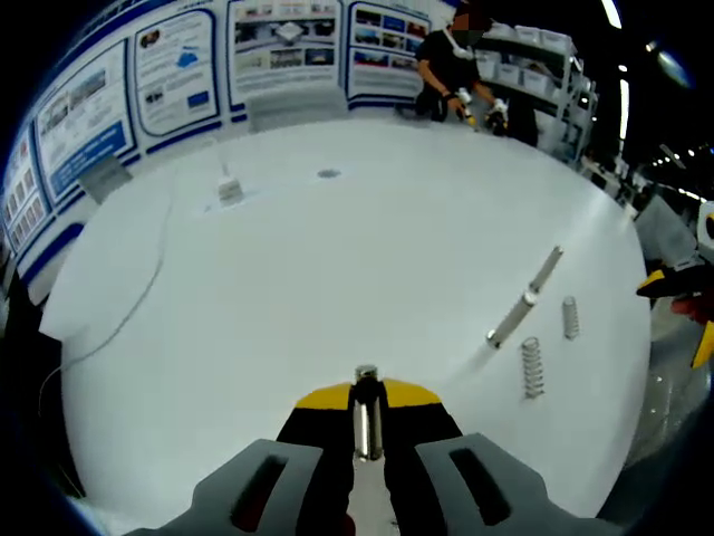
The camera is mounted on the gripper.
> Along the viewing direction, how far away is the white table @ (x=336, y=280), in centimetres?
21.5 cm.
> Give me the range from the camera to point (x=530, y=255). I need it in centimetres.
26.0 cm.
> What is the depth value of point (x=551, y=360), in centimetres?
15.5 cm.
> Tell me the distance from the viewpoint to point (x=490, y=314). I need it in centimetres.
19.3 cm.
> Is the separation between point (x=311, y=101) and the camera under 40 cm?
No.
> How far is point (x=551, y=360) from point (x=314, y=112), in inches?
40.9 in.
